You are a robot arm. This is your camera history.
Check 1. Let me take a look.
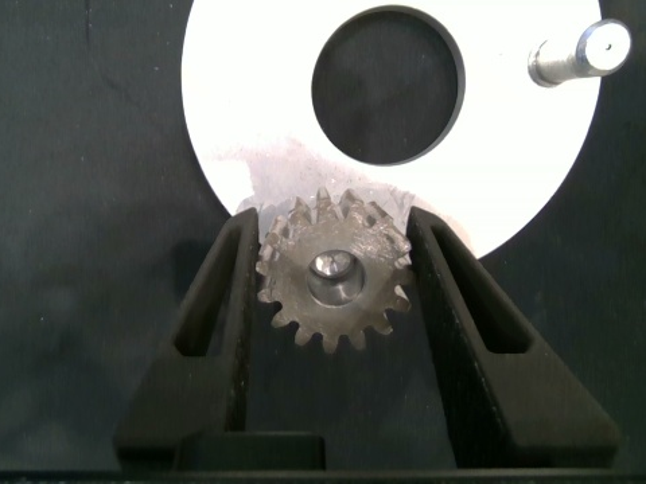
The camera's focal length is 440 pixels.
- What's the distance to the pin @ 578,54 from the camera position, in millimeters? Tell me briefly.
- Approximately 126mm.
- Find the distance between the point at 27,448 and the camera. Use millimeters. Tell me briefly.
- Depth: 190mm.
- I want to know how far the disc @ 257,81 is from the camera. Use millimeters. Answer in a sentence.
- The depth is 143mm.
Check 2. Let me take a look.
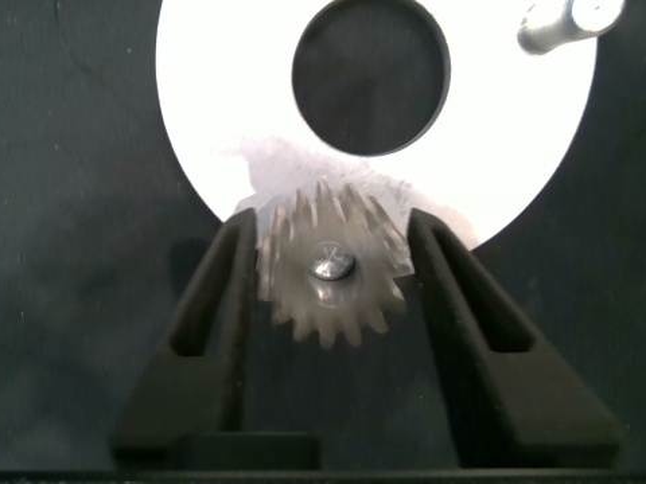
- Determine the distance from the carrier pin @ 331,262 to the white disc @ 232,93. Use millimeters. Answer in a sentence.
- I'd say 64mm.
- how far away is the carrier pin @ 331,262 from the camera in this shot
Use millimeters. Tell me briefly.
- Around 120mm.
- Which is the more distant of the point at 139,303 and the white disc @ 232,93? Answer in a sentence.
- The farther one is the point at 139,303.
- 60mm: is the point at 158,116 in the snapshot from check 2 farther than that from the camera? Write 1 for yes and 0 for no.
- 1
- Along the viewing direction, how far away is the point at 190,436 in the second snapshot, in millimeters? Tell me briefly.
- Somewhere near 59mm.
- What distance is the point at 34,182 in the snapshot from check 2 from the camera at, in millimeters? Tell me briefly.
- Somewhere near 152mm.
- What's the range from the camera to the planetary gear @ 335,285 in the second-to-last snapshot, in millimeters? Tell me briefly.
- About 118mm from the camera.
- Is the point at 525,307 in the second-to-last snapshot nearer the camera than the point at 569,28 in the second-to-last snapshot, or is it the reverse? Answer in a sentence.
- The point at 569,28 in the second-to-last snapshot is closer.
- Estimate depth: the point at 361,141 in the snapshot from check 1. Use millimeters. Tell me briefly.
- About 156mm.
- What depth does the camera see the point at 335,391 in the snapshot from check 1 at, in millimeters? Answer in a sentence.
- I'd say 185mm.
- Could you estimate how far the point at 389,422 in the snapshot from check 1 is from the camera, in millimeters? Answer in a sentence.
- That's 191mm.
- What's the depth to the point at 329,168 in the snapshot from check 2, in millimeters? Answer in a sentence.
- The depth is 146mm.
